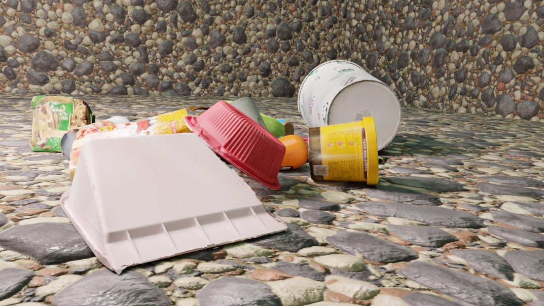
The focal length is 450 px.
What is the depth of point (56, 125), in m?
0.946
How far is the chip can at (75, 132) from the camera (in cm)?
93.9
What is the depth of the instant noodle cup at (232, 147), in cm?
73.4
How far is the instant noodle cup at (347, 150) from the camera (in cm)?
79.7
